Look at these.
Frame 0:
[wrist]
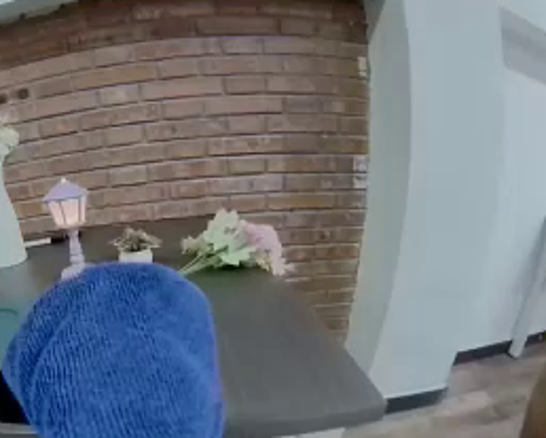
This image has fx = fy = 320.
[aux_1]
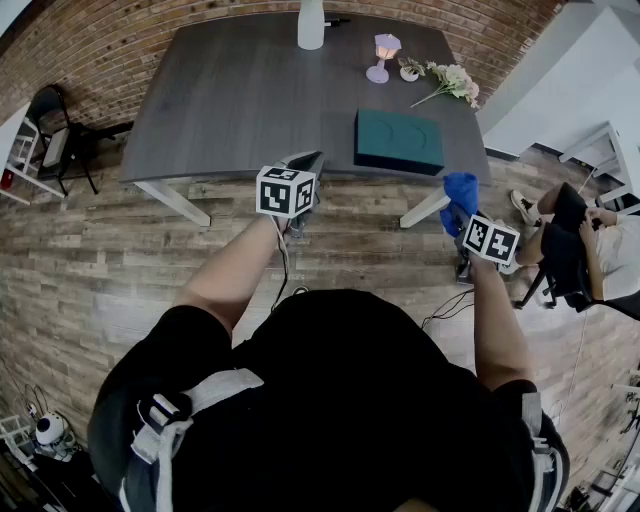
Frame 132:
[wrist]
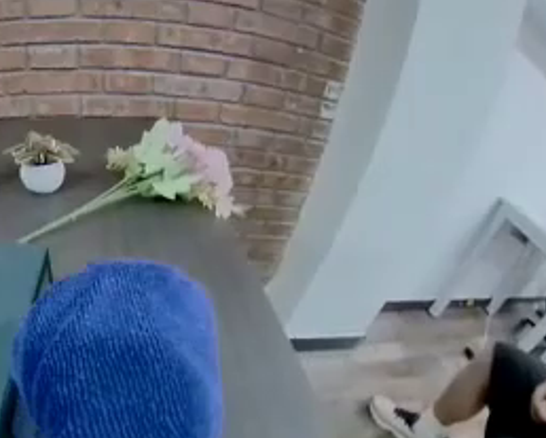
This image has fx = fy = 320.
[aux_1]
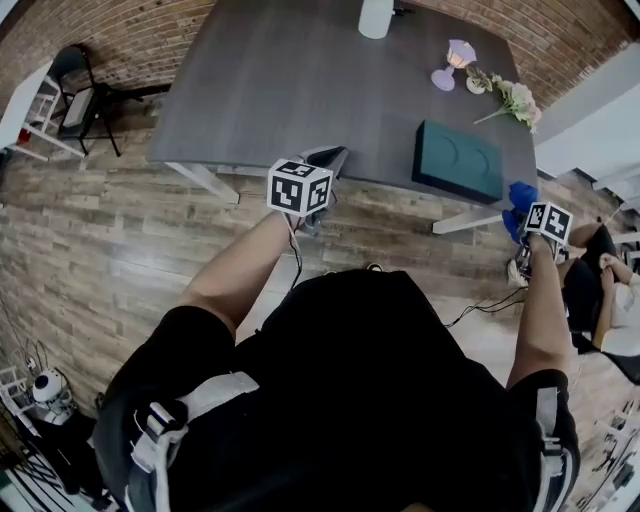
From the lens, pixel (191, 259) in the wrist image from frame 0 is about sixty-two centimetres away.
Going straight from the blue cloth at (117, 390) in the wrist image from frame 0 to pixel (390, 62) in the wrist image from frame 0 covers one hundred fourteen centimetres.
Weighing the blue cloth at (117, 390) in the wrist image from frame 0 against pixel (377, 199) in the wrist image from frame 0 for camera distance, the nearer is the blue cloth at (117, 390) in the wrist image from frame 0.
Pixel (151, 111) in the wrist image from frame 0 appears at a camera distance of eighty-nine centimetres.
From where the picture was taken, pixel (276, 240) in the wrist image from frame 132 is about one hundred eighteen centimetres away.
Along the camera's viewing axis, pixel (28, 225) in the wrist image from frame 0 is eighty centimetres out.
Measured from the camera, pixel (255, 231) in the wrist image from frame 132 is one hundred twelve centimetres away.
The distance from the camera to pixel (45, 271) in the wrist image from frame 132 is eighteen centimetres.
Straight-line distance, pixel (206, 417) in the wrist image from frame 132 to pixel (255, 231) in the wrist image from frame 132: one hundred four centimetres.
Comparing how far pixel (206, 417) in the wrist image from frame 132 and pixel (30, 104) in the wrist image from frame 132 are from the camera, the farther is pixel (30, 104) in the wrist image from frame 132.
